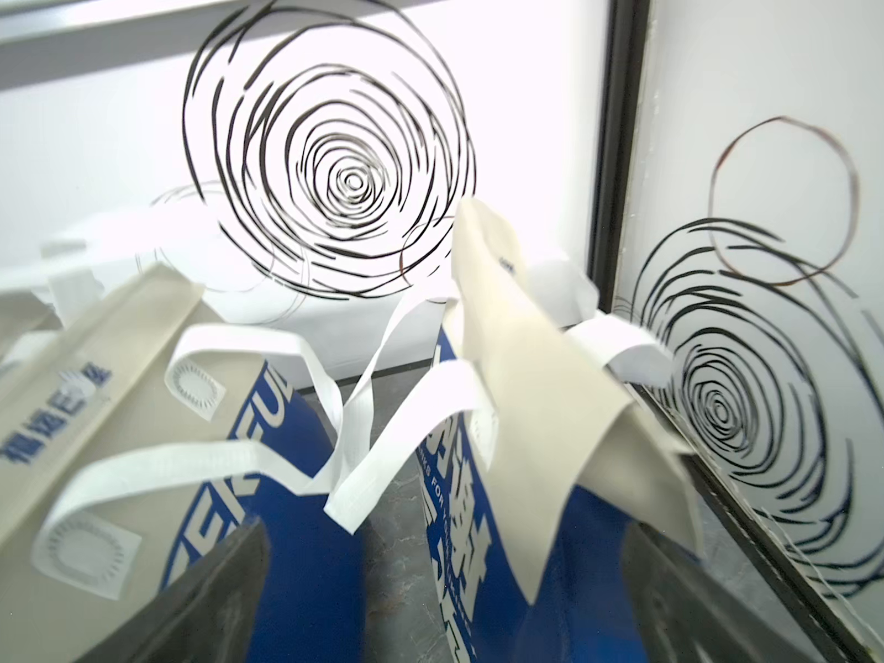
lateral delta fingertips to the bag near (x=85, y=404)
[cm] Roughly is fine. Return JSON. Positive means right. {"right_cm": -14}
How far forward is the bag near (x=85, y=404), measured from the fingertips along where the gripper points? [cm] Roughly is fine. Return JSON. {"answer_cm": 5}
